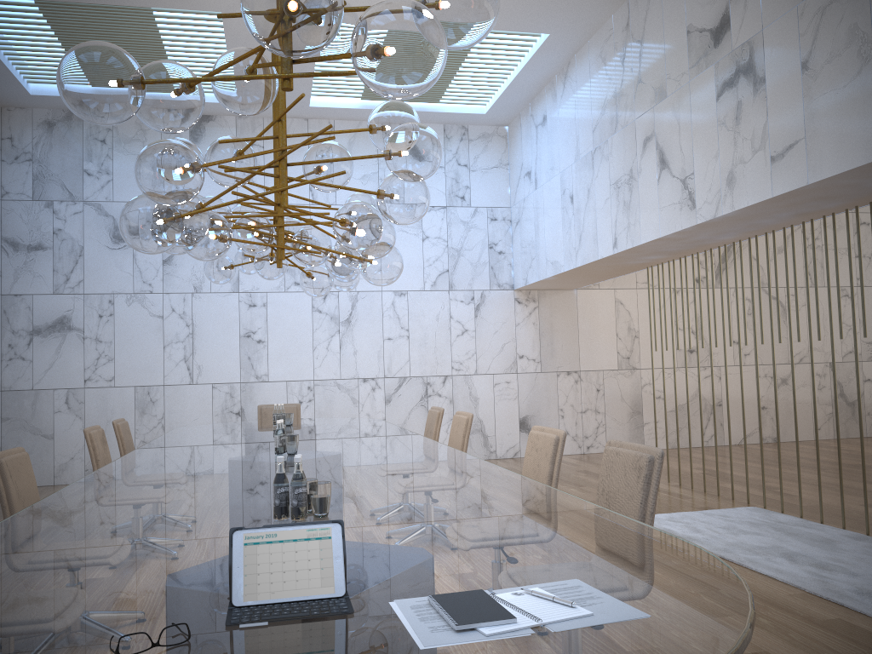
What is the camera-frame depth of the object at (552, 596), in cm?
158.1
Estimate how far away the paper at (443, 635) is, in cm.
150.0
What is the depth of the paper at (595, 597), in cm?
156.9
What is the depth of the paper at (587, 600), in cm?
156.9
